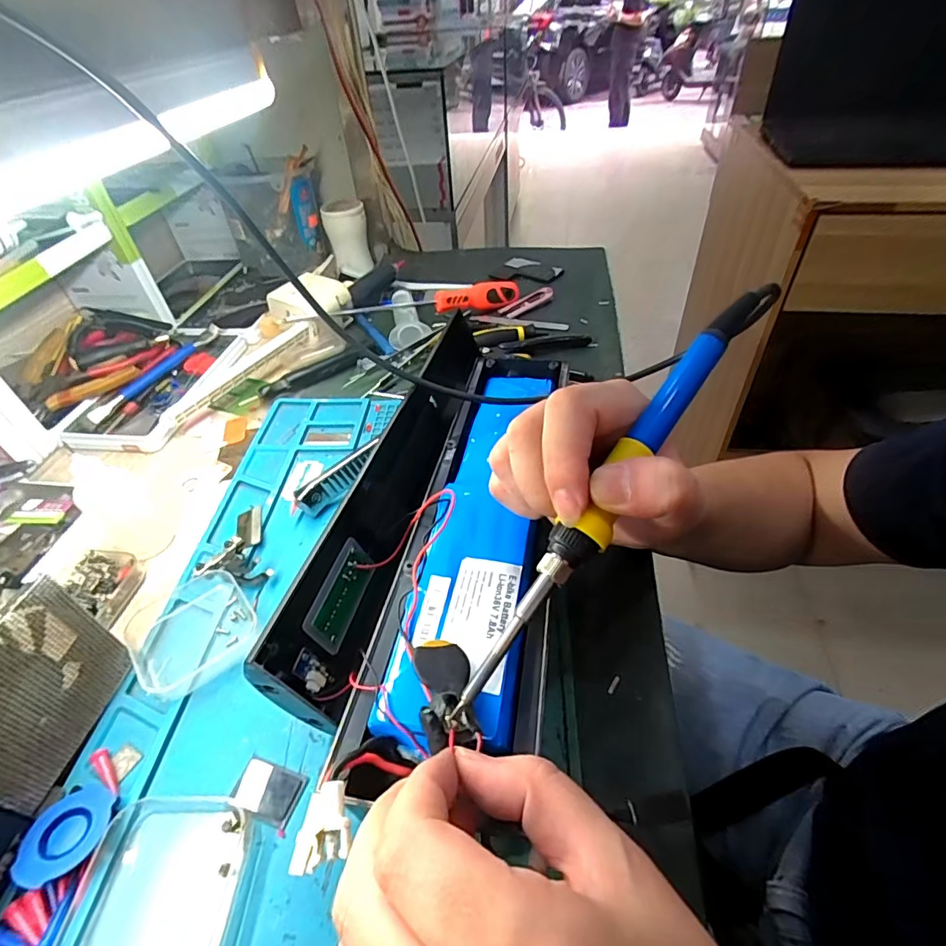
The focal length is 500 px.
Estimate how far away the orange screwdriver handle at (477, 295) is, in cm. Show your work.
Edge pixels: (434, 302), (520, 294)
Real size ≈ 9.6 cm
Size in pixels = √((520 - 434)² + (302 - 294)²) = 86 px
Depth = focal length × real size / size in pixels = 500 × 9.6 / 86 = 55.8 cm
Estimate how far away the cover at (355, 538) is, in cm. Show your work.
Edge pixels: (455, 317), (297, 718)
Real size ≈ 28.1 cm
Size in pixels = √((455 - 297)² + (718 - 317)²) = 431 px
Depth = focal length × real size / size in pixels = 500 × 28.1 / 431 = 32.6 cm
